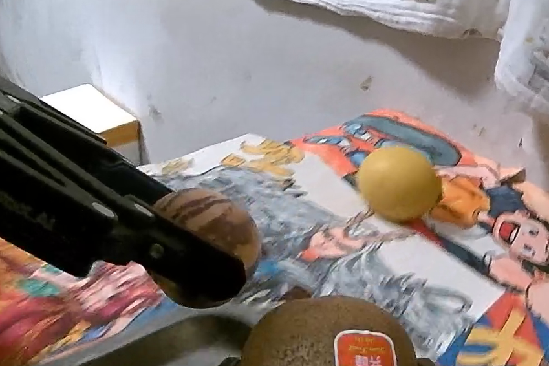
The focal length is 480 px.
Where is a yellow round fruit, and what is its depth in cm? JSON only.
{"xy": [399, 184], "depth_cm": 33.8}
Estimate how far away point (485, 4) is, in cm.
37.1
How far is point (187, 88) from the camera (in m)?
0.81
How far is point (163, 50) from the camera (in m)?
0.83
